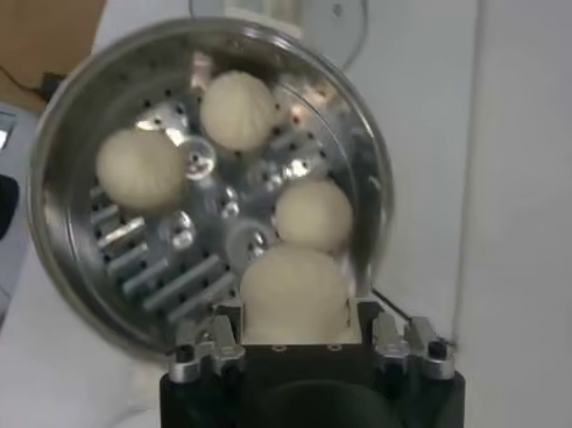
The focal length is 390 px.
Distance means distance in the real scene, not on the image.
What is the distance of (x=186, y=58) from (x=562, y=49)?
0.689 m

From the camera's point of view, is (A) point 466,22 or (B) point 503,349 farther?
(A) point 466,22

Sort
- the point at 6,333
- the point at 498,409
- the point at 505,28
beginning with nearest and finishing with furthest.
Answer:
1. the point at 6,333
2. the point at 498,409
3. the point at 505,28

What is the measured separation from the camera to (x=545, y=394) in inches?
21.91

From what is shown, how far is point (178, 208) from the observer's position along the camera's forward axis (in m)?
0.373

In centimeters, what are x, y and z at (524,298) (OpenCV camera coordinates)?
(36.5, 12.9, 58.6)

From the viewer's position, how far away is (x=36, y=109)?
1.222 meters

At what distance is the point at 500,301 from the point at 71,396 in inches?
23.69

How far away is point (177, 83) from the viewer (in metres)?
0.389

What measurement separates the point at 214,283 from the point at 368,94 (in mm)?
403

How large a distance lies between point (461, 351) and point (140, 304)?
1.479 feet

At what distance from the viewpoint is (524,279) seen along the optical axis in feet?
1.945

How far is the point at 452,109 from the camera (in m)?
0.636

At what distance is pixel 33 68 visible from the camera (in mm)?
1247

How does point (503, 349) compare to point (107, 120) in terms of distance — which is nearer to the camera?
point (107, 120)

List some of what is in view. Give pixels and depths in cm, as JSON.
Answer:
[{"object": "steamer", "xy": [62, 234], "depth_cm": 32.1}]

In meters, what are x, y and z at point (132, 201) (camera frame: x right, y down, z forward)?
(-0.138, -0.011, 0.343)

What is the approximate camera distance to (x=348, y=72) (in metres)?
0.608
